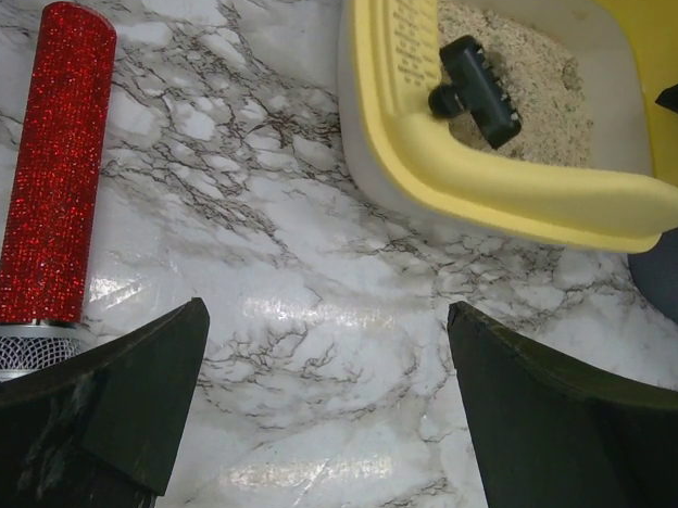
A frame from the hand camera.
I want the depth gap: how far behind the point at x=130, y=472 is the point at x=609, y=59?
Answer: roughly 38.2 cm
I'd like the distance from the camera to the point at x=309, y=214.
Answer: roughly 33.3 cm
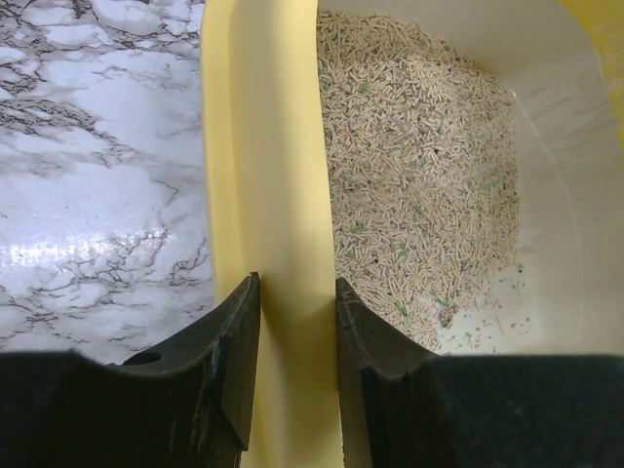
I want the depth gap: how far behind the point at x=181, y=407 is the point at x=443, y=101?
Answer: roughly 21.4 cm
I'd like the distance from the camera to the point at x=361, y=288.
Answer: roughly 26.2 cm
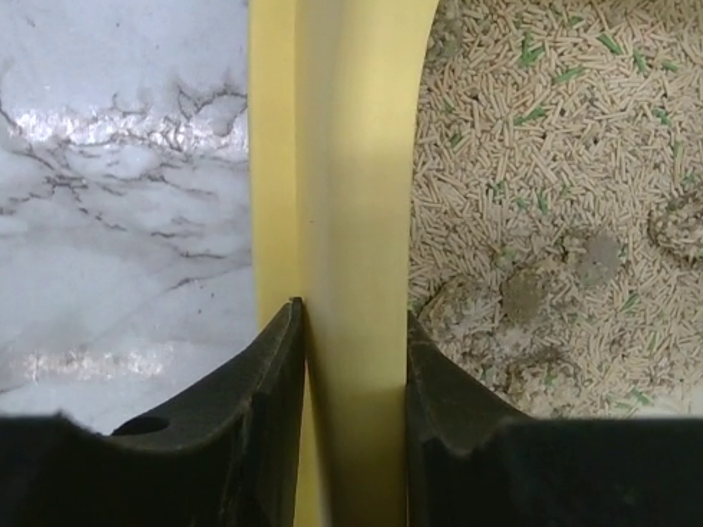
I want the depth gap: how far behind the point at x=121, y=432 is the point at x=597, y=330?
Answer: roughly 17.6 cm
I'd like the distance from the camera to the point at x=285, y=384.
Answer: roughly 10.6 cm
